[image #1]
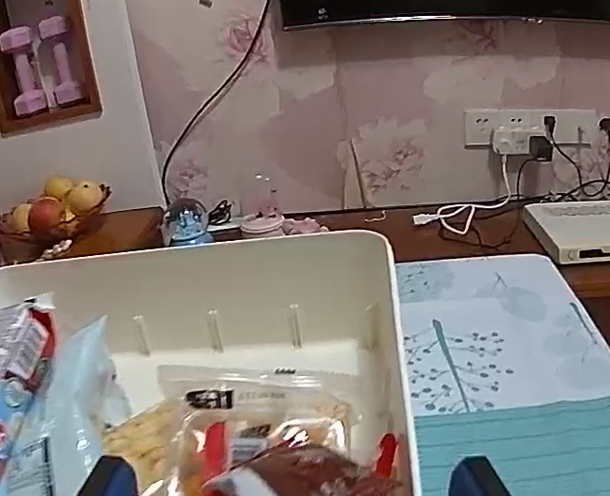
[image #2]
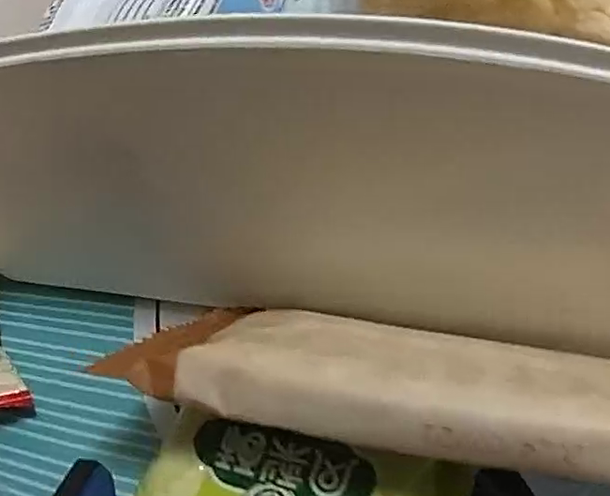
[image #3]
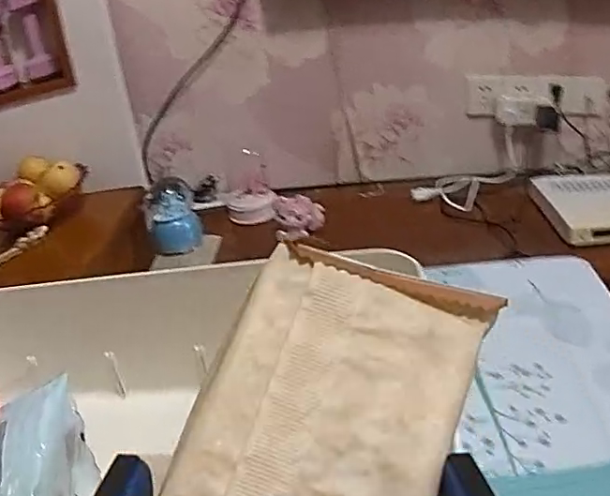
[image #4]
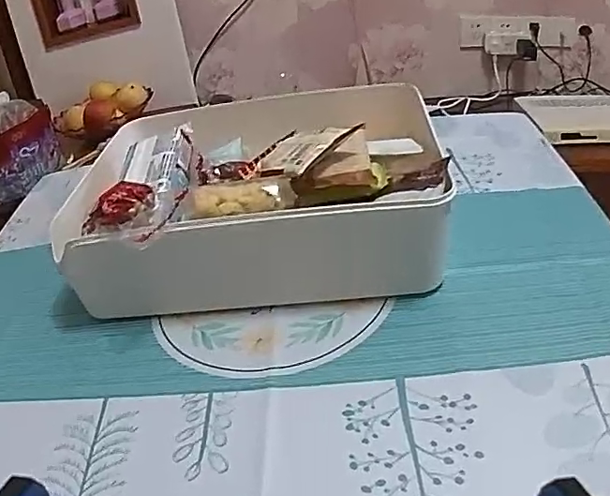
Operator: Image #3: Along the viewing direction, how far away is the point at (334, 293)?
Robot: 13.9 centimeters
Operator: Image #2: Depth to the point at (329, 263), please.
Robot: 12.8 centimeters
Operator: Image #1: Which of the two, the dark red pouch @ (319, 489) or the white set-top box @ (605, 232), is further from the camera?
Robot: the white set-top box
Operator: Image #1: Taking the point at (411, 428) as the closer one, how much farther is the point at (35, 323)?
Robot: 10.0 centimeters
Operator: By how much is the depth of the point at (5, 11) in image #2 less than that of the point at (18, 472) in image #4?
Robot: 16.7 centimeters
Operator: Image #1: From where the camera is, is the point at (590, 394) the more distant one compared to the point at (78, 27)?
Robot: nope
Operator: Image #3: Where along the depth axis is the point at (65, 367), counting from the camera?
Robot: 34.1 centimeters
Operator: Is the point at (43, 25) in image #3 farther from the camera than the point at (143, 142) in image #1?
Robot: nope
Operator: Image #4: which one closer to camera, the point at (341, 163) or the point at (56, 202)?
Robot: the point at (341, 163)
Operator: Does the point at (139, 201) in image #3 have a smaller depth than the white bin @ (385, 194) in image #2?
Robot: nope
